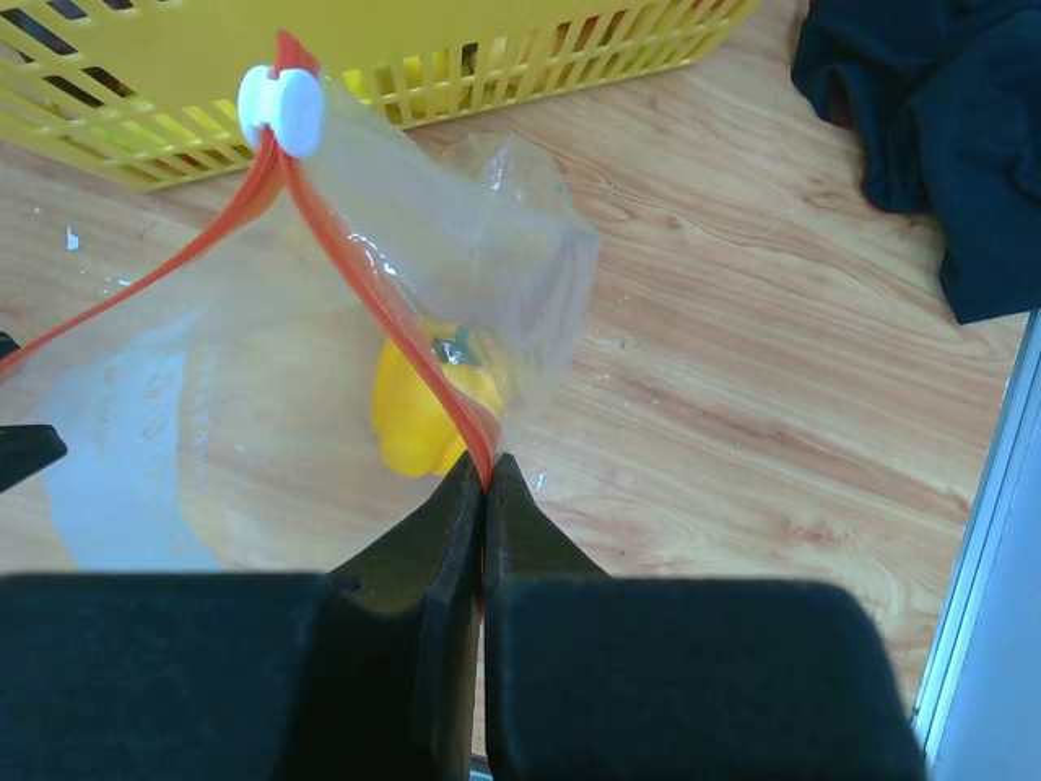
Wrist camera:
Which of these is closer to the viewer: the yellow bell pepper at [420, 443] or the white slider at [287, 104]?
the white slider

